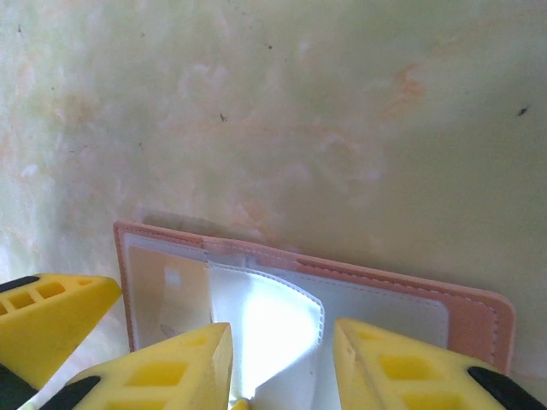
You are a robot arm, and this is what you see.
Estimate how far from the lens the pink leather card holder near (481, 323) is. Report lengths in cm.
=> 8.5
